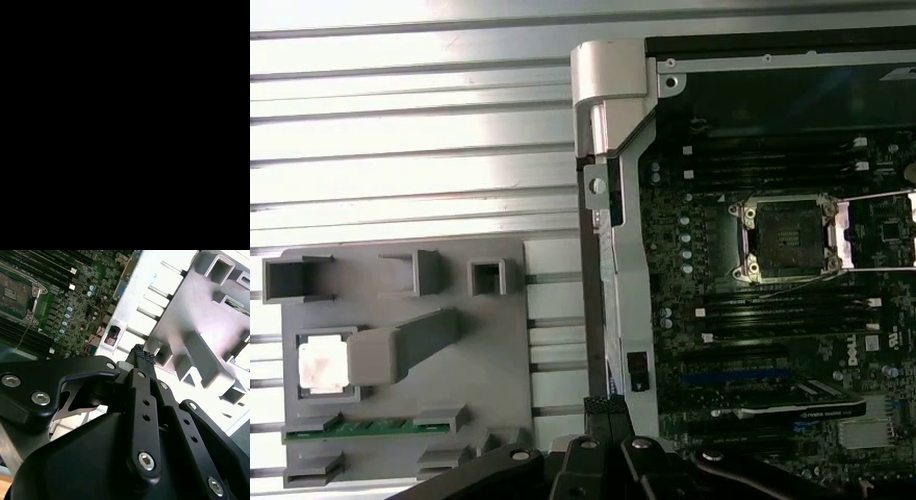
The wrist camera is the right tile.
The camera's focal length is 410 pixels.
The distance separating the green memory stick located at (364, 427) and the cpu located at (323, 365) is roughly 0.064 meters.
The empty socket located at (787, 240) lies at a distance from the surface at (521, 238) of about 0.232 meters.
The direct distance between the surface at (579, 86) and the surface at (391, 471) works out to 0.357 meters.
